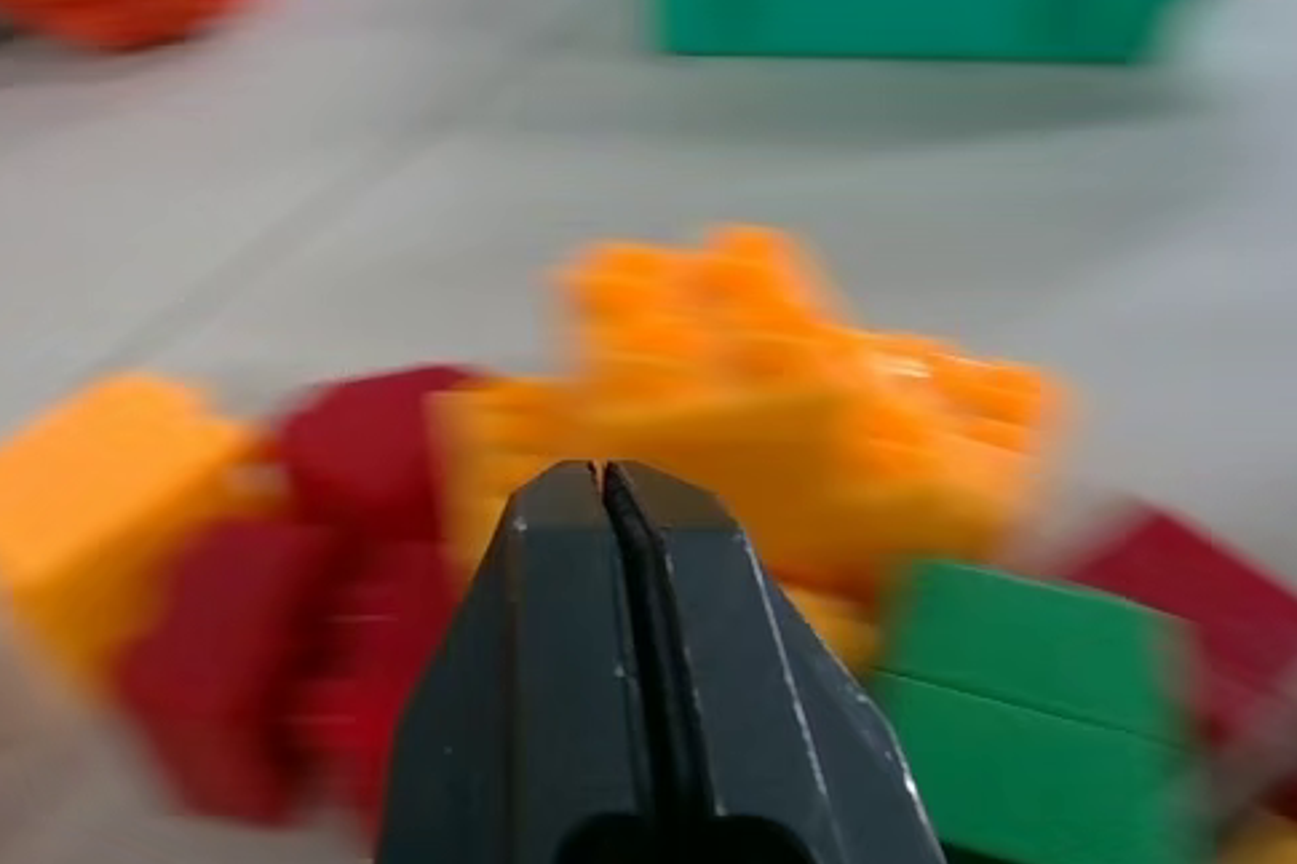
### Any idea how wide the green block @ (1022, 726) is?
37mm

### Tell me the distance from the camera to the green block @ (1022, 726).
118mm

